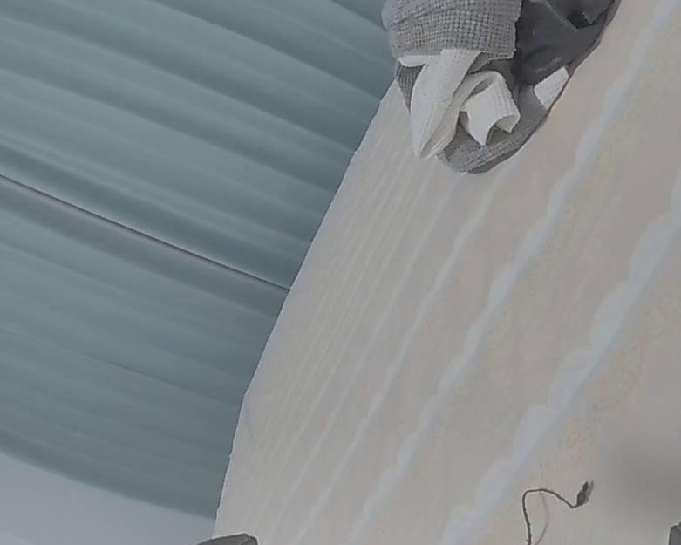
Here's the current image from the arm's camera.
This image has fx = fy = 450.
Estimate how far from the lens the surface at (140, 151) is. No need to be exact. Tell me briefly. Close to 1.56m.
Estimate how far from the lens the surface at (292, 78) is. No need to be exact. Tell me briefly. Close to 1.45m.
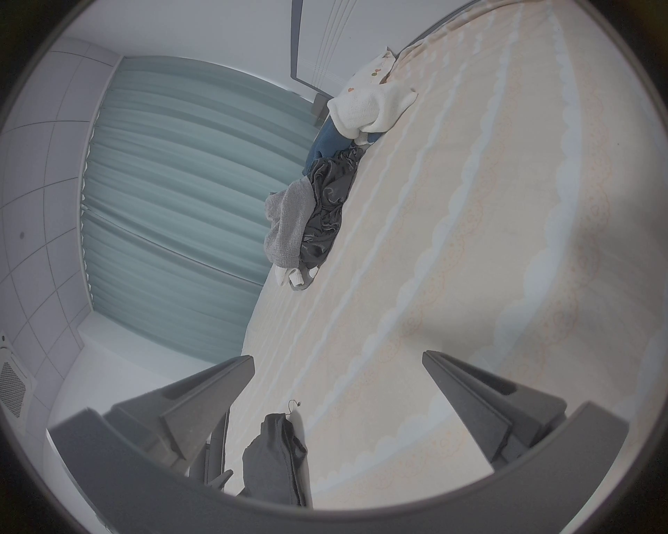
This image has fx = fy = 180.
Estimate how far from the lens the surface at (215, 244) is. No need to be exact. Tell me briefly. Close to 1.48m.
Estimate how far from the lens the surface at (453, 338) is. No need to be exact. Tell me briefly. Close to 0.09m.
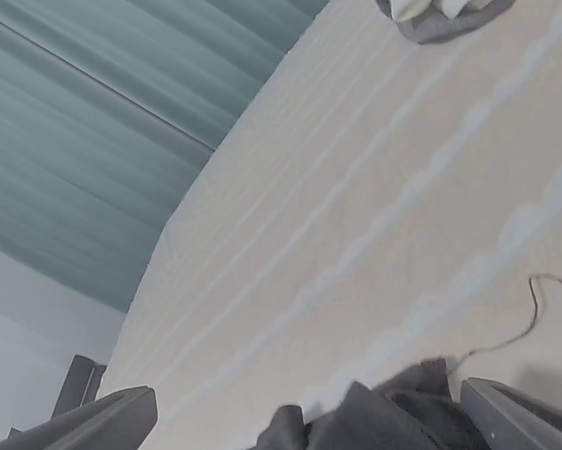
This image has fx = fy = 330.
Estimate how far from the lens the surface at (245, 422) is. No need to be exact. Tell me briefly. Close to 0.22m.
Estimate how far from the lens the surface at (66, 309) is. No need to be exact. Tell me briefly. Close to 2.20m.
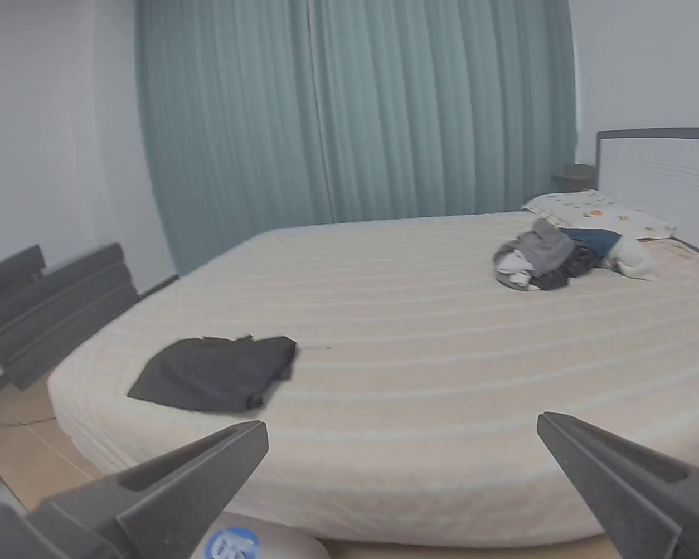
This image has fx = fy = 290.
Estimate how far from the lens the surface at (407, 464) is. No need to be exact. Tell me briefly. Close to 0.32m.
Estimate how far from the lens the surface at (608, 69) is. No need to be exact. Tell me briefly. Close to 0.91m.
